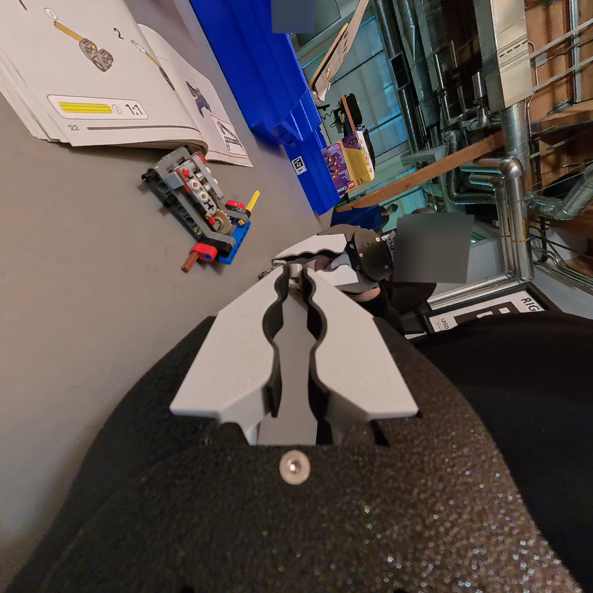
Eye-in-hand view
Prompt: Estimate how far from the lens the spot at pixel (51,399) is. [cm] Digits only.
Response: 8.2

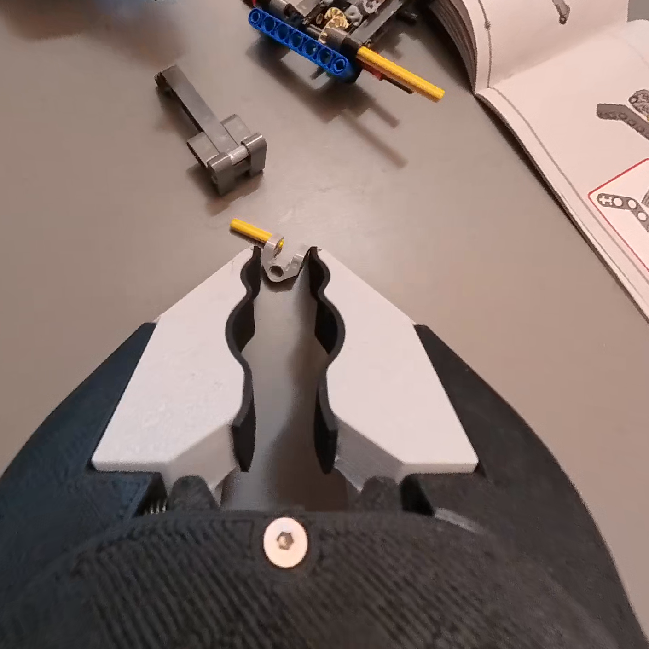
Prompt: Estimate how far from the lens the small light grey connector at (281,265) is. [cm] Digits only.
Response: 14.8

